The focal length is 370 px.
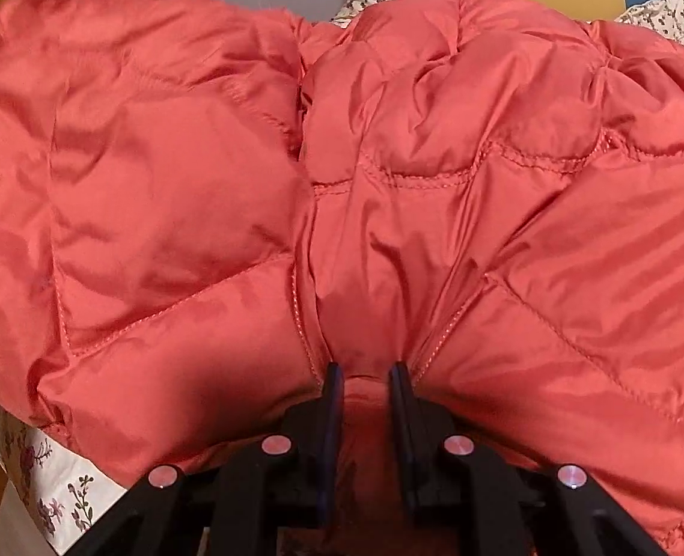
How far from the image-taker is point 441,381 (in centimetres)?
9.5

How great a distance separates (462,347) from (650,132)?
4.33 inches

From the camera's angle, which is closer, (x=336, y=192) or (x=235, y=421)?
(x=235, y=421)

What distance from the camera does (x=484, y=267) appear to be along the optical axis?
0.101 meters

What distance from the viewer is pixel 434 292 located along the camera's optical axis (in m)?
0.103

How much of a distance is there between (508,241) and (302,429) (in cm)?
7.7

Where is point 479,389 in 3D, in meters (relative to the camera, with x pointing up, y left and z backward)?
(-0.030, -0.036, -0.090)

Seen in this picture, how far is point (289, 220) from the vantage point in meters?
0.123

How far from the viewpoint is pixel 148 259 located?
0.372ft

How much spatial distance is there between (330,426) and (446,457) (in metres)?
0.027

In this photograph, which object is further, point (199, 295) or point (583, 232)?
point (199, 295)

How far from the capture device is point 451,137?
0.111 m

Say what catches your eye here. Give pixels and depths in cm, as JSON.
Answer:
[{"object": "orange quilted jacket", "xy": [544, 186], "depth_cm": 10.3}]

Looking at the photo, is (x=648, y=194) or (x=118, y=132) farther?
(x=118, y=132)

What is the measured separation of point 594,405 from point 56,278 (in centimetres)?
18.2

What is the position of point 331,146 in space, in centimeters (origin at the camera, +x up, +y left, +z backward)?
(4.7, 0.4, -12.7)

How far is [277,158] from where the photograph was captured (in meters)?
0.128

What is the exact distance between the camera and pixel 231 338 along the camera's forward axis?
0.106m
